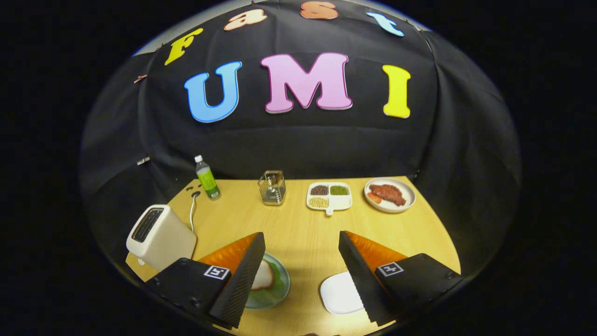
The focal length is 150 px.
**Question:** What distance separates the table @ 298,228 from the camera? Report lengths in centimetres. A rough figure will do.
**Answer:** 42 centimetres

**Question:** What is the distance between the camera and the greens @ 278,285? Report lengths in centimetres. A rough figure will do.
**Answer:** 24 centimetres

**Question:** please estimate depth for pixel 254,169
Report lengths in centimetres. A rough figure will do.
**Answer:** 72 centimetres

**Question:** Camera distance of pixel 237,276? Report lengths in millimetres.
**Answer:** 67 millimetres

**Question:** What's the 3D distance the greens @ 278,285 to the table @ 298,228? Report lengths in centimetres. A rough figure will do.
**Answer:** 21 centimetres

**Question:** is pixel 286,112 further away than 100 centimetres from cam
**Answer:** no

